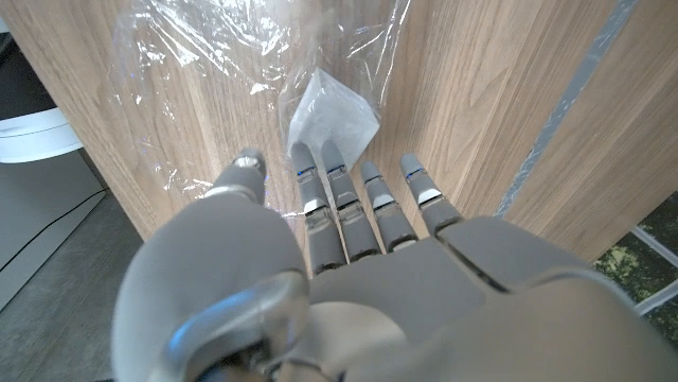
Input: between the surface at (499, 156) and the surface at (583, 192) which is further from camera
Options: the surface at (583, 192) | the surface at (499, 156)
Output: the surface at (583, 192)
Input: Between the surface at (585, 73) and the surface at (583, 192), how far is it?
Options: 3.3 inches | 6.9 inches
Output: 6.9 inches
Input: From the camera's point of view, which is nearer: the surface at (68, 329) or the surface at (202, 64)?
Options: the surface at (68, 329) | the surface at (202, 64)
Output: the surface at (202, 64)
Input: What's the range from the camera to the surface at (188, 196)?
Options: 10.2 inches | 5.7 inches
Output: 10.2 inches
